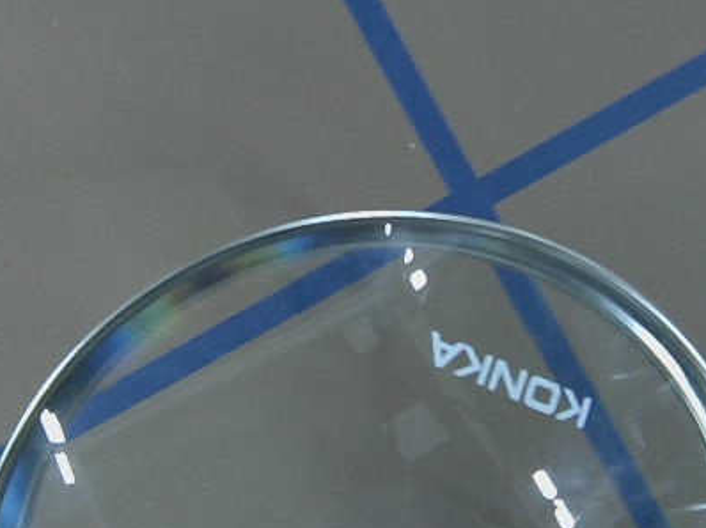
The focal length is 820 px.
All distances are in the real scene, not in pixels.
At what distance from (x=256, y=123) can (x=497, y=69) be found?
0.264 ft

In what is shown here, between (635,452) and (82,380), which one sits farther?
(635,452)

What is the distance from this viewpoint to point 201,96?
0.266 m

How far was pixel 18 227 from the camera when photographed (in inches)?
10.70

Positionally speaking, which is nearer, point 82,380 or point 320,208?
point 82,380

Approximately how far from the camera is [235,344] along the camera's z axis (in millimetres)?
269

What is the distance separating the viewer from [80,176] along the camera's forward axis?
270 mm

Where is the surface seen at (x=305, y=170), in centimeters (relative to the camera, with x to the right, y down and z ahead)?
(-1.5, -3.1, 27.1)

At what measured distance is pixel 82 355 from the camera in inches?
8.14

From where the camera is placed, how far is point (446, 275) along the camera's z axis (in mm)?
264

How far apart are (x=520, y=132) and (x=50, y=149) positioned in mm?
154

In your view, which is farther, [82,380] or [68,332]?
[68,332]

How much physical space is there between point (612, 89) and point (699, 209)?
1.97 inches

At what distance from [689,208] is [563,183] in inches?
1.70

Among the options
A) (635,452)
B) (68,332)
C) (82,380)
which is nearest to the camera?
(82,380)

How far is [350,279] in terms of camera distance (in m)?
0.267

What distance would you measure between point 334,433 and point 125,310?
89 millimetres

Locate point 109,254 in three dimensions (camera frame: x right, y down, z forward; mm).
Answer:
(-81, -3, 274)

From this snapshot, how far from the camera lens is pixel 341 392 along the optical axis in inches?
10.45

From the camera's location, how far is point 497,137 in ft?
0.886

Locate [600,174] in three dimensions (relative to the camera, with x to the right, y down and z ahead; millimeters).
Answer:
(82, -30, 272)

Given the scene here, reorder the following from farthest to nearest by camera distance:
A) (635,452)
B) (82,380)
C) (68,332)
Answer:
(68,332)
(635,452)
(82,380)

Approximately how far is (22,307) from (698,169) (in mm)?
229
